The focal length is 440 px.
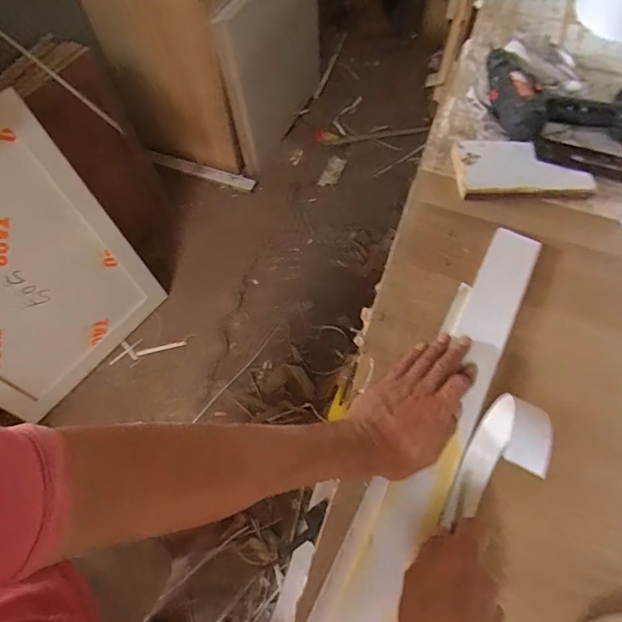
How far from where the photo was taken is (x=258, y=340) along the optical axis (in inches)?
52.37

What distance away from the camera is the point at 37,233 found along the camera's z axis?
1013 millimetres

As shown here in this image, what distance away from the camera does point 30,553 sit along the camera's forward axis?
0.207m

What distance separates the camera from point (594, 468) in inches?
16.31

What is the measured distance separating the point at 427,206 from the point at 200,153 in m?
1.378

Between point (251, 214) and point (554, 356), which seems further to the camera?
point (251, 214)

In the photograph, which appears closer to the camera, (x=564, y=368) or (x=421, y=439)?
(x=421, y=439)

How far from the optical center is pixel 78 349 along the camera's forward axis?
1.202 metres

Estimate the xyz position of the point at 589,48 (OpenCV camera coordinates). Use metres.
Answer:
(0.436, -0.412, 0.690)

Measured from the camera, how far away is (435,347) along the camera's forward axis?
447 millimetres

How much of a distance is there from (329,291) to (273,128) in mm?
718

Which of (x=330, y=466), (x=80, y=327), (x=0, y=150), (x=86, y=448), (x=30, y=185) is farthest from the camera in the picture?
(x=80, y=327)

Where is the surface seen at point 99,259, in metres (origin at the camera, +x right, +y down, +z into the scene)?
(-0.559, -0.135, 1.163)

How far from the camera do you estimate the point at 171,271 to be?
1479 mm

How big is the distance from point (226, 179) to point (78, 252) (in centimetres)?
61.8

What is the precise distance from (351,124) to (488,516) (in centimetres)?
174.8

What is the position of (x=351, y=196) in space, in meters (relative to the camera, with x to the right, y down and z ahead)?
(0.152, -0.431, 1.656)

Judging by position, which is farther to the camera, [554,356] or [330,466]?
[554,356]

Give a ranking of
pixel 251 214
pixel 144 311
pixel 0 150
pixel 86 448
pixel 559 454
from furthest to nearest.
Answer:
pixel 251 214, pixel 144 311, pixel 0 150, pixel 559 454, pixel 86 448

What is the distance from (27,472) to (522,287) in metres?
0.472

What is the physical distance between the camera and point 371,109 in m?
1.819

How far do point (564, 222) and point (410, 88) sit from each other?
1.487 meters

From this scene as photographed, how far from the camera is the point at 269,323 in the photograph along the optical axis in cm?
133.7
